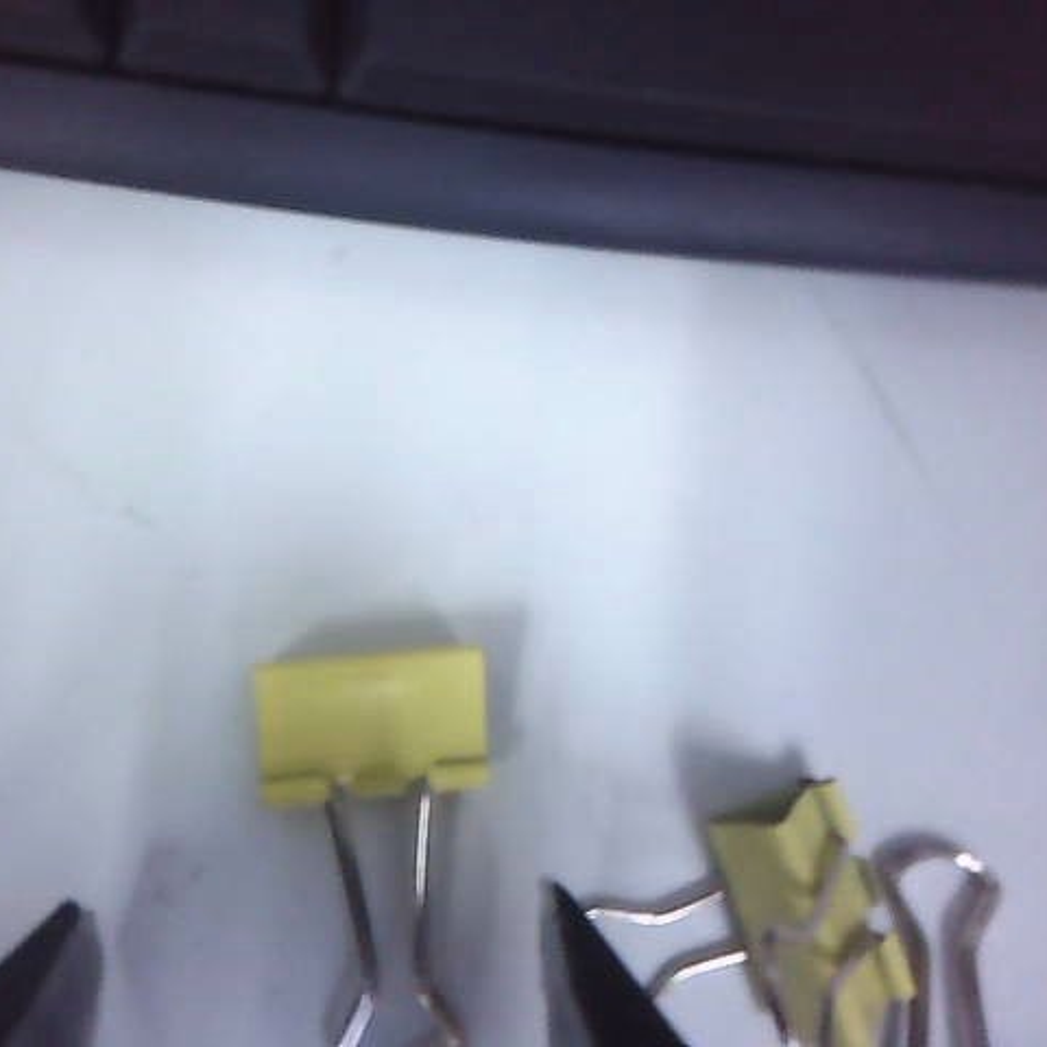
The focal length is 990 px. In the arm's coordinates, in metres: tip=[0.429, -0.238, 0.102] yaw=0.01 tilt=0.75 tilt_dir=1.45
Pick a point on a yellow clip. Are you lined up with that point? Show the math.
Yellow clip: pixel (371, 725)
Spot straight below the gripper: (312, 903)
Offset right in the image ≈ 0.005 m
Offset up in the image ≈ 0.019 m
Image right, in the arm's axes = (cos(yaw), sin(yaw)) = (cos(0.01), sin(0.01)) = (1.000, 0.010)
Image up, in the arm's axes = (-sin(yaw), cos(yaw)) = (-0.010, 1.000)
Move = offset right × image right + offset up × image up = 0.005 × (1.000, 0.010) + 0.019 × (-0.010, 1.000) = (0.005, 0.019) m
Goal = tip + move = (0.429, -0.238) + (0.005, 0.019) = (0.434, -0.219) m
Distance to move = √(0.005² + 0.019²) = 0.01965 m
Lined up (within 0.02 m)? 0.01965 < 0.02, so yes
